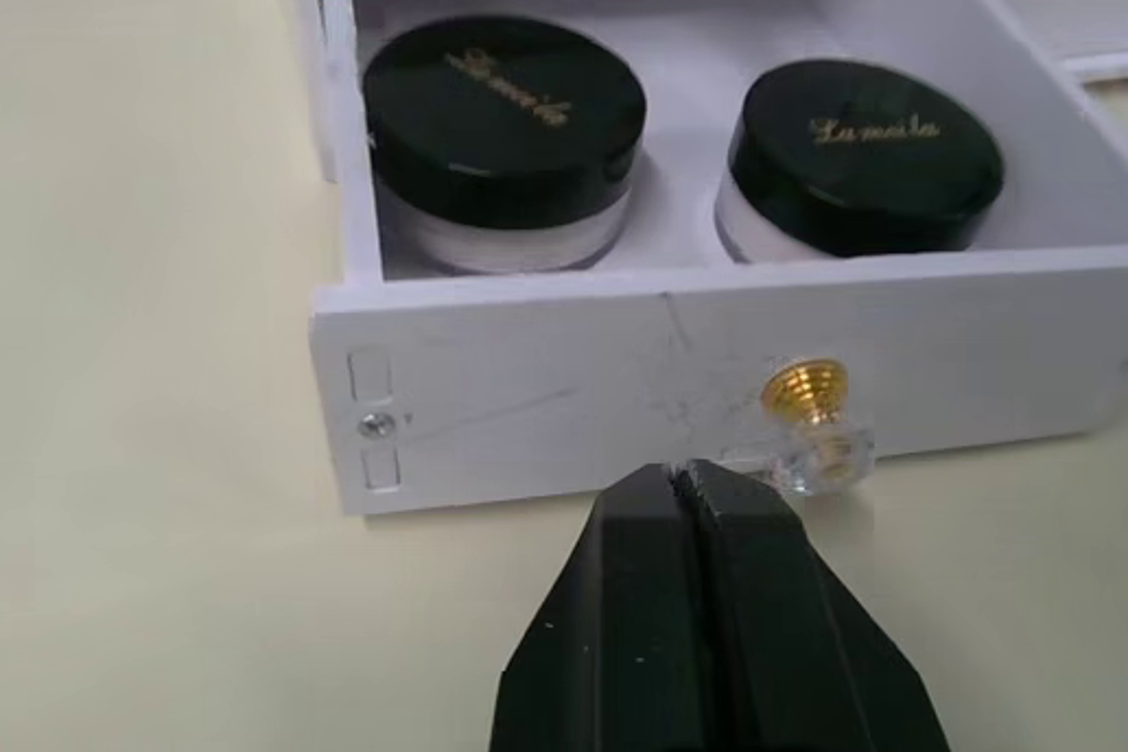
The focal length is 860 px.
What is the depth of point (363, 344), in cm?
12.1
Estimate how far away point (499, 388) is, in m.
0.130
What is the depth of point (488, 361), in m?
0.127
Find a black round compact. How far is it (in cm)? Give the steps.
Position in the image: (853, 158)
Edge pixels: (731, 159), (1002, 159)
Size in pixels = 1002 − 731 = 271 px
True size ≈ 5.6 cm
Depth = focal length × true size ÷ size in pixels = 860 × 5.6 ÷ 271 = 17.8 cm
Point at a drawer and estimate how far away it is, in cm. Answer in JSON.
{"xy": [538, 383], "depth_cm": 13.1}
